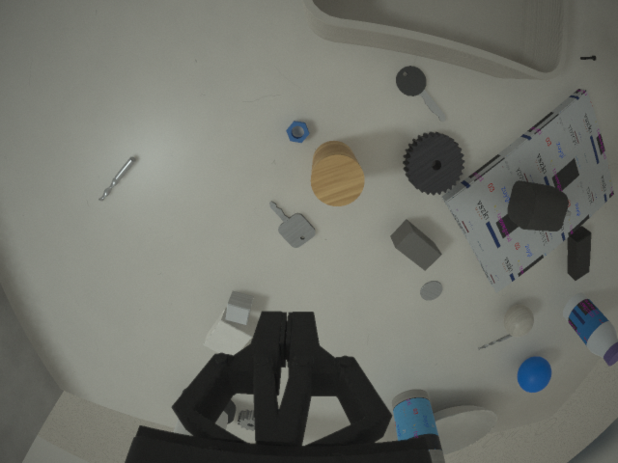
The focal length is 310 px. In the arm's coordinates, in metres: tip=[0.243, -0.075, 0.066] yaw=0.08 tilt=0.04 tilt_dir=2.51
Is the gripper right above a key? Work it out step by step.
Key: at (294, 227)
Spot straight below the gripper: (304, 203)
Error right in the image ~ -0.009 m
Error up in the image ~ -0.021 m
Image right, in the arm's axes = (cos(yaw), sin(yaw)) = (cos(0.08), sin(0.08)) = (0.997, 0.080)
Image up, in the arm's axes = (-sin(yaw), cos(yaw)) = (-0.080, 0.997)
Move = error right * image right + error up * image up = -0.009 * (0.997, 0.080) + (-0.021) * (-0.080, 0.997) = (-0.007, -0.022) m
Target = tip + move = (0.243, -0.075) + (-0.007, -0.022) = (0.236, -0.097) m
Length of the move = sqrt((-0.007)**2 + (-0.022)**2) = 0.023 m
Lined up (within 0.02 m)? 0.023 >= 0.02, so no
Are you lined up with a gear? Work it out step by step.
Gear: at (442, 167)
Spot straight below the gripper: (304, 203)
Error right in the image ~ 0.116 m
Error up in the image ~ 0.040 m
Image right, in the arm's axes = (cos(yaw), sin(yaw)) = (cos(0.08), sin(0.08)) = (0.997, 0.080)
Image up, in the arm's axes = (-sin(yaw), cos(yaw)) = (-0.080, 0.997)
Move = error right * image right + error up * image up = 0.116 * (0.997, 0.080) + 0.040 * (-0.080, 0.997) = (0.112, 0.049) m
Target = tip + move = (0.243, -0.075) + (0.112, 0.049) = (0.355, -0.026) m
Length of the move = sqrt(0.112**2 + 0.049**2) = 0.122 m
Lined up (within 0.02 m)? 0.122 >= 0.02, so no
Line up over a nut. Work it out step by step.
Nut: at (294, 138)
Spot straight below the gripper: (304, 203)
Error right in the image ~ -0.006 m
Error up in the image ~ 0.059 m
Image right, in the arm's axes = (cos(yaw), sin(yaw)) = (cos(0.08), sin(0.08)) = (0.997, 0.080)
Image up, in the arm's axes = (-sin(yaw), cos(yaw)) = (-0.080, 0.997)
Move = error right * image right + error up * image up = -0.006 * (0.997, 0.080) + 0.059 * (-0.080, 0.997) = (-0.011, 0.058) m
Target = tip + move = (0.243, -0.075) + (-0.011, 0.058) = (0.232, -0.017) m
Length of the move = sqrt((-0.011)**2 + 0.058**2) = 0.059 m
Already lined up (within 0.02 m)? 0.059 >= 0.02, so no
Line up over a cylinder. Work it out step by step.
Cylinder: at (336, 175)
Spot straight below the gripper: (304, 203)
Error right in the image ~ 0.023 m
Error up in the image ~ 0.042 m
Image right, in the arm's axes = (cos(yaw), sin(yaw)) = (cos(0.08), sin(0.08)) = (0.997, 0.080)
Image up, in the arm's axes = (-sin(yaw), cos(yaw)) = (-0.080, 0.997)
Move = error right * image right + error up * image up = 0.023 * (0.997, 0.080) + 0.042 * (-0.080, 0.997) = (0.020, 0.044) m
Target = tip + move = (0.243, -0.075) + (0.020, 0.044) = (0.263, -0.031) m
Length of the move = sqrt(0.020**2 + 0.044**2) = 0.048 m
Already lined up (within 0.02 m)? 0.048 >= 0.02, so no
